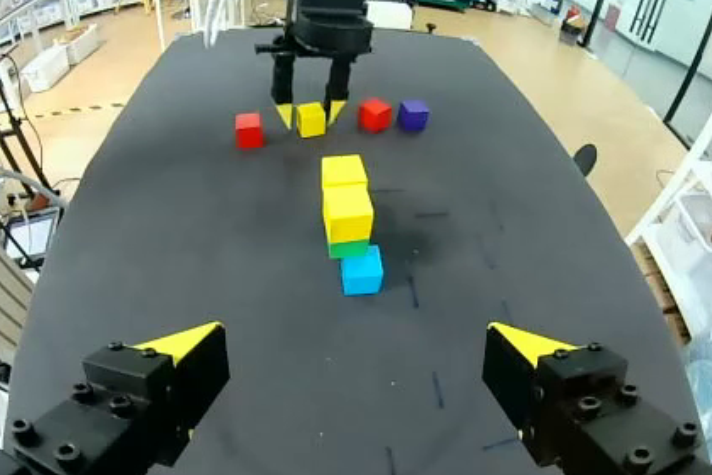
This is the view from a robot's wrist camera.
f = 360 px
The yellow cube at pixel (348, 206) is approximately 33 mm in width.
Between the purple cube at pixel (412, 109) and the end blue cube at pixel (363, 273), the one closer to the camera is the end blue cube.
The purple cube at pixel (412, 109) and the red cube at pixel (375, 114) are 51 mm apart.
